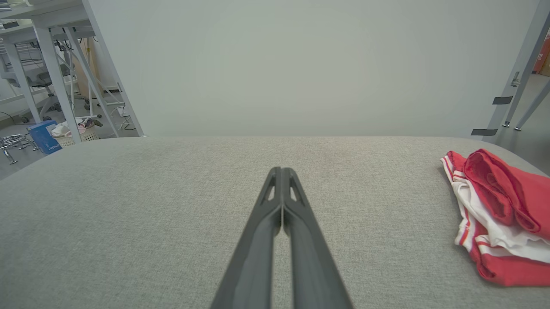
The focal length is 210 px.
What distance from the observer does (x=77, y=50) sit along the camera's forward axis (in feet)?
3.98

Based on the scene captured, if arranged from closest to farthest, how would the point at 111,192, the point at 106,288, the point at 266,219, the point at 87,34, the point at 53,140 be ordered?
the point at 266,219 < the point at 106,288 < the point at 111,192 < the point at 87,34 < the point at 53,140

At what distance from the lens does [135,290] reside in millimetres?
201

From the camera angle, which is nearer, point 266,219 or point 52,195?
point 266,219

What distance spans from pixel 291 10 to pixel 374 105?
341 millimetres

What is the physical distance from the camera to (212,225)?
0.845 ft

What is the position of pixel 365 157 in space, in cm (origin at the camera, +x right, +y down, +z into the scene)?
(15.9, 0.8, 36.5)

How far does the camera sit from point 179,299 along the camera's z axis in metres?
0.19

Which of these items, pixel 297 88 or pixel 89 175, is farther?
pixel 297 88

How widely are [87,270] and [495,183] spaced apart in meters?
0.47

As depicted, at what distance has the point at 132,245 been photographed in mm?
244

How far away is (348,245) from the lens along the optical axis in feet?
0.72

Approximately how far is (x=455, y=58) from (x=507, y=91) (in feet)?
0.57

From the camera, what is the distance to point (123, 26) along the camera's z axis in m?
0.65

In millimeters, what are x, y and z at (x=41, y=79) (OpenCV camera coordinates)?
(-2382, -760, 2042)

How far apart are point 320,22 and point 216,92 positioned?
373 millimetres

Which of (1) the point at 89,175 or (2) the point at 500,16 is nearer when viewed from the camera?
(1) the point at 89,175

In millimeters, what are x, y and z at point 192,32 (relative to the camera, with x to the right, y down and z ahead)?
(-239, -354, 615)

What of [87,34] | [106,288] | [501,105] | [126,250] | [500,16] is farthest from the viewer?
[87,34]

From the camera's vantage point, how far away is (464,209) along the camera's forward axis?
23.4 centimetres

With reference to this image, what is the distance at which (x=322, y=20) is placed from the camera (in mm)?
529

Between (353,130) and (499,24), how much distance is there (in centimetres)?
40.9

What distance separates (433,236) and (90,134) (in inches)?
74.25
